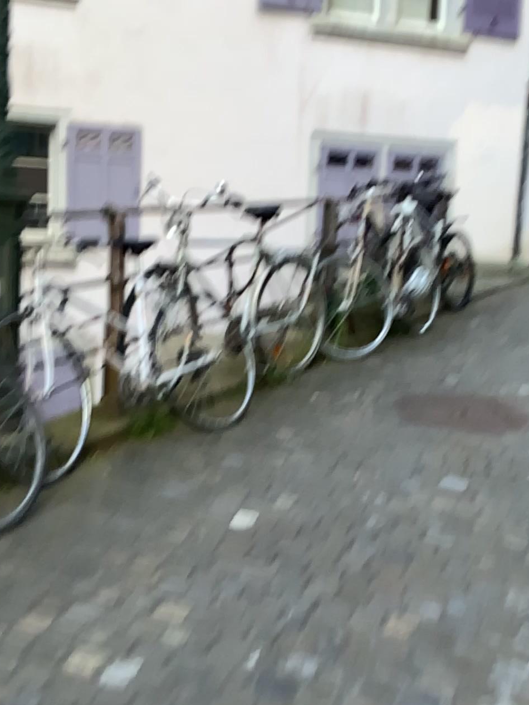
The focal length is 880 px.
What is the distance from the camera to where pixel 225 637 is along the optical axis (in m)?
2.37

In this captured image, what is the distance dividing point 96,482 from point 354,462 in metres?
1.05

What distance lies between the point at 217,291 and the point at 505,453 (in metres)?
1.54

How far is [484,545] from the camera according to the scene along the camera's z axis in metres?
2.94

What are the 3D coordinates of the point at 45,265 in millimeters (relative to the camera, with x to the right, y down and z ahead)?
(-833, -332, 3392)

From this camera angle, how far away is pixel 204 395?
4.41 m

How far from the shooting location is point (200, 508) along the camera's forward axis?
3161 mm

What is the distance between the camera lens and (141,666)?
87.9 inches

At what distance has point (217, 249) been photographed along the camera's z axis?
4.37 meters

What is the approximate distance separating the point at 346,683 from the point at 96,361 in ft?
6.43

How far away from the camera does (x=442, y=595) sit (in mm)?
2617

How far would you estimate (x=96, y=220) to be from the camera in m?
3.94

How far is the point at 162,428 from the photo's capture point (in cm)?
398

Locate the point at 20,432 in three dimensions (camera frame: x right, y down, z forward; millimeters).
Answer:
(-904, 297, 3343)

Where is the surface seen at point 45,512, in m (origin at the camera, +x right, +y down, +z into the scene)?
(-0.74, 0.54, 3.08)
